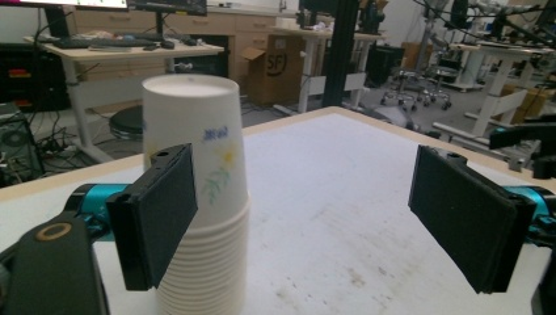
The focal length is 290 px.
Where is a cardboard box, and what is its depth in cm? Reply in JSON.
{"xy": [277, 62], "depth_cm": 264.0}
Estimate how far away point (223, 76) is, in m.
2.880
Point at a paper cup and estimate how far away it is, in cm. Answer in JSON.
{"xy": [192, 108], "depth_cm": 14.4}
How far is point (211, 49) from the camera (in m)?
1.607
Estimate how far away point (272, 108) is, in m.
2.769
